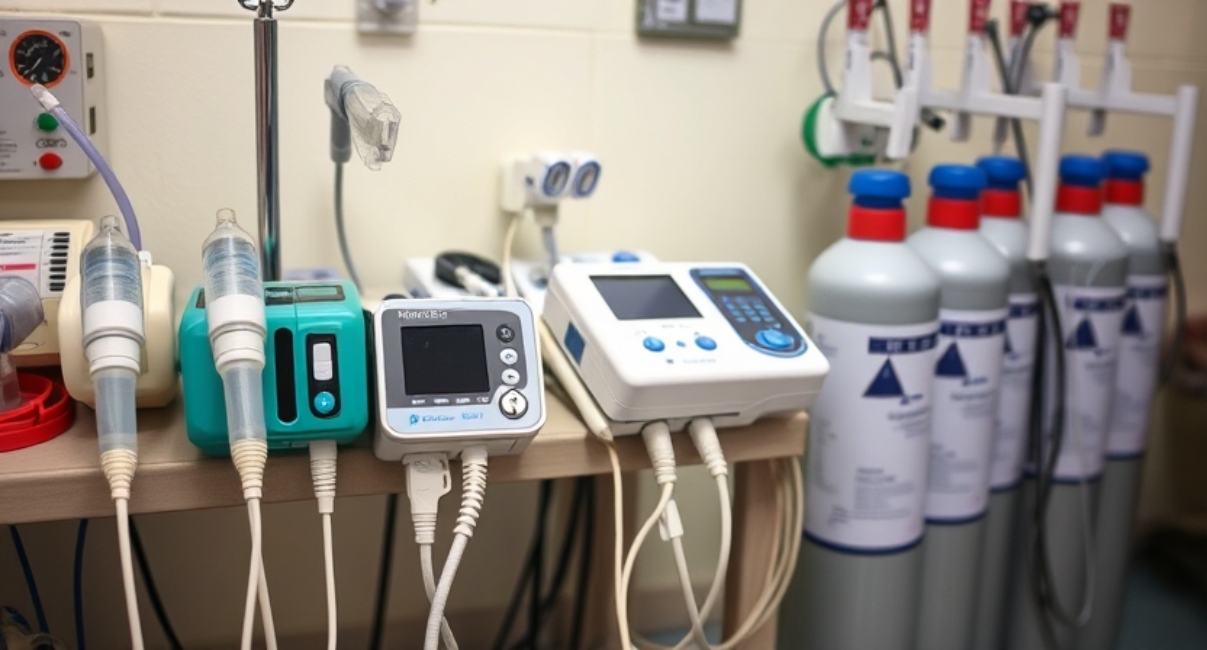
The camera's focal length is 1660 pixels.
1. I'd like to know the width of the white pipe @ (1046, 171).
0.04 m
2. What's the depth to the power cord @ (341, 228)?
2.20 m
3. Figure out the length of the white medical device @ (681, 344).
0.32 m
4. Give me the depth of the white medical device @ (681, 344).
1.85 m
